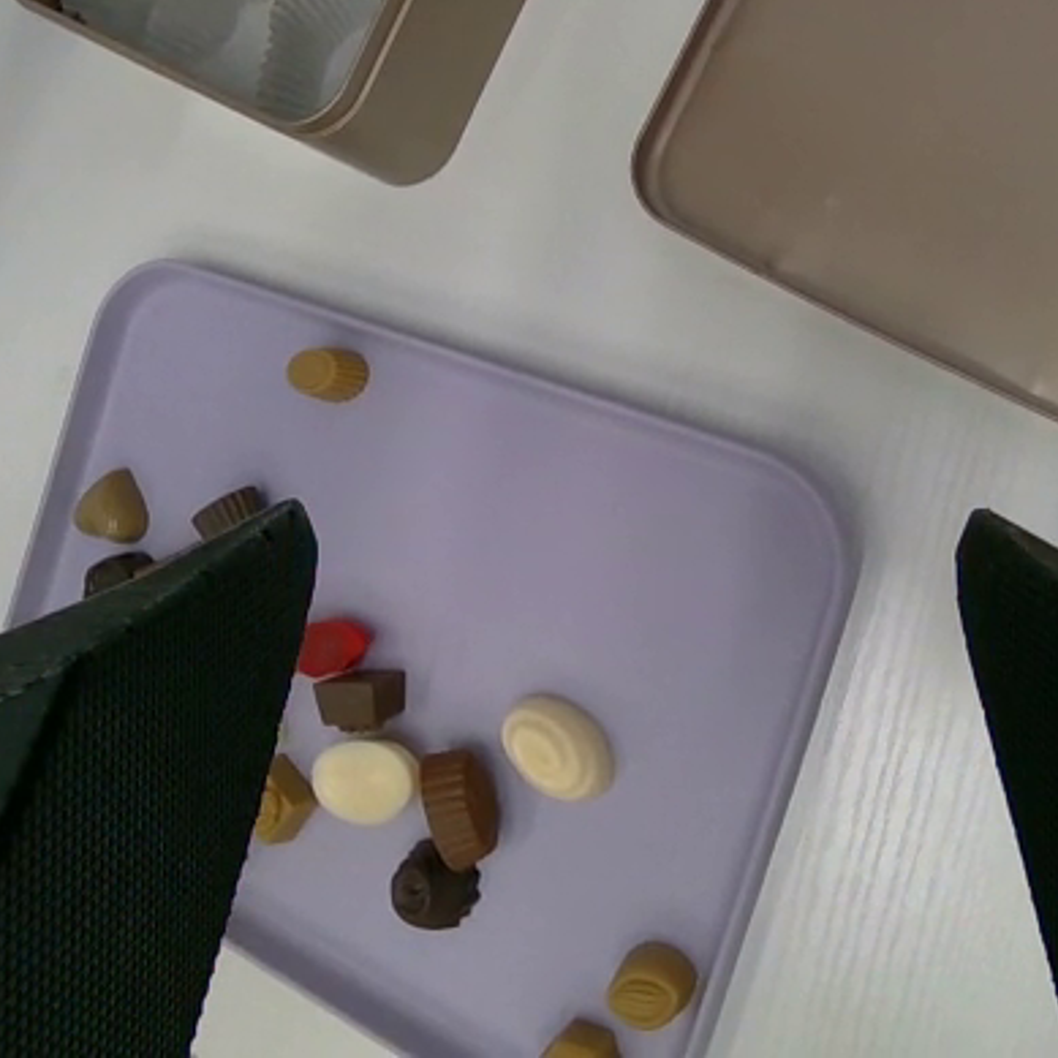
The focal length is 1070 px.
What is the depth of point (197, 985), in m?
0.113
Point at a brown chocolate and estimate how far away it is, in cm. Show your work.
Location: (360, 703)
Edges: (316, 701), (403, 701)
Apparent size = 403 − 316 = 87 px
True size ≈ 2.8 cm
Depth = focal length × true size / apparent size = 1070 × 2.8 / 87 = 34.4 cm
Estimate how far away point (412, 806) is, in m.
0.355
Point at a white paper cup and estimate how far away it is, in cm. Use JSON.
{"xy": [208, 25], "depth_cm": 39.7}
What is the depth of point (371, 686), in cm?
34.5
